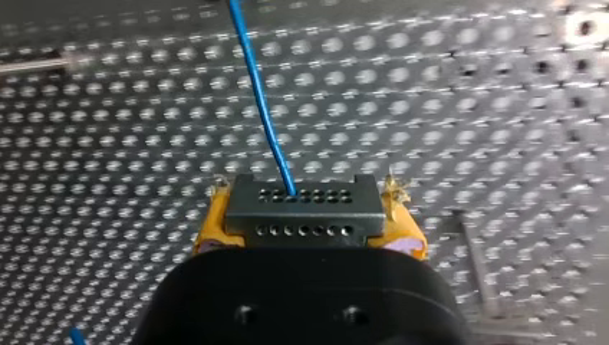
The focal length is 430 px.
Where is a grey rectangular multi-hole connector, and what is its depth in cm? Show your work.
Pixel: (332, 216)
Endpoints: (227, 210), (382, 210)
Span in the image = 382 − 227 = 155 px
Actual span ≈ 4.2 cm
Depth = focal length × actual span / span in the image = 430 × 4.2 / 155 = 11.7 cm
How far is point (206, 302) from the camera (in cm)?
7.4
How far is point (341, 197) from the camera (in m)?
0.12
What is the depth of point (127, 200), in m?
0.35
